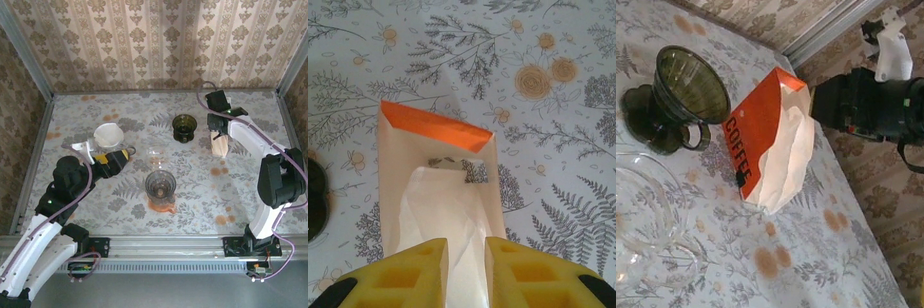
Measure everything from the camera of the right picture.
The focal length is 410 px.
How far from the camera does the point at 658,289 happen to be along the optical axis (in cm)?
37.9

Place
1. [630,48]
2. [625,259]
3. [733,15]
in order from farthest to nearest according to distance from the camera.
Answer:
1. [733,15]
2. [630,48]
3. [625,259]

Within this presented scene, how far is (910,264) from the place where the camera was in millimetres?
826

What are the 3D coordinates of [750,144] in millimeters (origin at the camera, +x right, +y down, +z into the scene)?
(-27, -14, 544)

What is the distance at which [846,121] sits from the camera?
0.434 metres

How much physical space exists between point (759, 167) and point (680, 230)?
5.41 inches

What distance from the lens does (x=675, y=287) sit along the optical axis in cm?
39.5

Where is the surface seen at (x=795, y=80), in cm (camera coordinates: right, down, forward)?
(3.2, -9.5, 53.9)

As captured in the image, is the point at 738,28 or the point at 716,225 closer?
the point at 716,225

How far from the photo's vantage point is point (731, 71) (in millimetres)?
713

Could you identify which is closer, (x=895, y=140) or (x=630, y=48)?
(x=895, y=140)

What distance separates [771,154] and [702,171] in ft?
0.290

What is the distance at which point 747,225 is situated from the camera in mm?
531

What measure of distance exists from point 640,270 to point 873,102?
0.279 m

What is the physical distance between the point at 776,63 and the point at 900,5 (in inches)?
10.99

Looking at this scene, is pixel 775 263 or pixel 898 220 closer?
pixel 775 263

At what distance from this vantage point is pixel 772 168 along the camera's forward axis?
525mm

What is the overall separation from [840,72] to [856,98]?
54.3cm

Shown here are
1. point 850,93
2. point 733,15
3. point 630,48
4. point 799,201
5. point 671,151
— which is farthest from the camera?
point 733,15

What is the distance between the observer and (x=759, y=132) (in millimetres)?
534

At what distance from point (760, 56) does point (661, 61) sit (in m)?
0.431

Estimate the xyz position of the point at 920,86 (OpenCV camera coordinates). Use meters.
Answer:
(0.138, -0.063, 0.400)

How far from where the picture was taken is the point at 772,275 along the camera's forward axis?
0.518m
